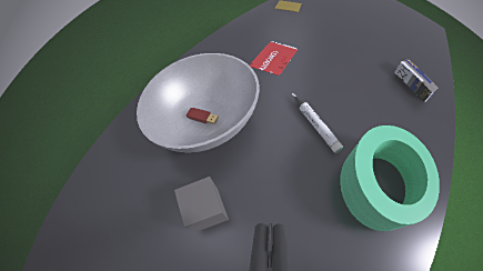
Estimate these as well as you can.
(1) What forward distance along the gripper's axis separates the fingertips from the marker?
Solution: 5.9 in
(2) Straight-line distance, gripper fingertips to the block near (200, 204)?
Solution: 3.4 in
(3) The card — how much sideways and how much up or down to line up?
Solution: 0.1 in to the right and 6.2 in up
